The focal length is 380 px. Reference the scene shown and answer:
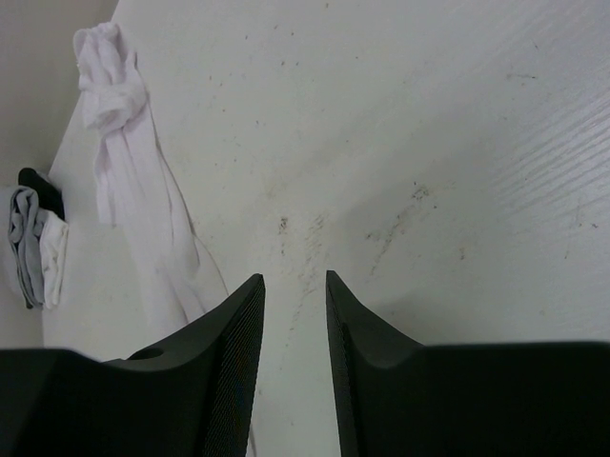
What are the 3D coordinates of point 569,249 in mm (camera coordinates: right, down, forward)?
(96, 7, 135)

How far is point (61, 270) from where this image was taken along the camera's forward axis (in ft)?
2.086

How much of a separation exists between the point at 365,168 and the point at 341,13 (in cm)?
9.5

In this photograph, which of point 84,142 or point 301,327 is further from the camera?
point 84,142

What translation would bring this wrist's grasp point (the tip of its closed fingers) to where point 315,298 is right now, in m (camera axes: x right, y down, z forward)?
(0.010, 0.020, 0.074)

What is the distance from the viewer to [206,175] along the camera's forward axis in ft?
1.032

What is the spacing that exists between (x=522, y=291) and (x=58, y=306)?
0.737 meters

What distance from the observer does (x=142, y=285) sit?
1.307 ft

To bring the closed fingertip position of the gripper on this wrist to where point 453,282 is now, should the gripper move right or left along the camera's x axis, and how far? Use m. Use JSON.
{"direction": "right", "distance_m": 0.070}

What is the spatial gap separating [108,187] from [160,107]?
0.547ft

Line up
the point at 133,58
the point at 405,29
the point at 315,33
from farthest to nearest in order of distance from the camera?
the point at 133,58, the point at 315,33, the point at 405,29

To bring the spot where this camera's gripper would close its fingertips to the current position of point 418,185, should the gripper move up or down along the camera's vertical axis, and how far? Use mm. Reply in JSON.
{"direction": "up", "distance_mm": 42}

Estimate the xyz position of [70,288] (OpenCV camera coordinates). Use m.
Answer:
(-0.385, 0.091, 0.604)

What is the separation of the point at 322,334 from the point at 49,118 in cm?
71.6

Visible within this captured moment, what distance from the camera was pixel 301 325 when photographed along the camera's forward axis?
230 millimetres

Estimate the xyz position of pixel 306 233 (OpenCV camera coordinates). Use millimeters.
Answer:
(0, 1, 230)

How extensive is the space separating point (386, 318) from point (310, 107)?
0.134m

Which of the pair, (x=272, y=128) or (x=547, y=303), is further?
(x=272, y=128)

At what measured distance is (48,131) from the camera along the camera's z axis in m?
0.705

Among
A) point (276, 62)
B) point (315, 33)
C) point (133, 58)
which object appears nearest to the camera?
point (315, 33)

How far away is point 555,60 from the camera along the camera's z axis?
141mm

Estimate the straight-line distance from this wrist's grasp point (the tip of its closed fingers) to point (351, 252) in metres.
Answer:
0.064

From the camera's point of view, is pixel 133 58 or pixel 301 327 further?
pixel 133 58

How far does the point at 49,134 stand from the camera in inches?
28.09

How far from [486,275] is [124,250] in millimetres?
407

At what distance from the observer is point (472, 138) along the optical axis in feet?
0.530

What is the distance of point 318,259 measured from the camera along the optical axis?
222 millimetres
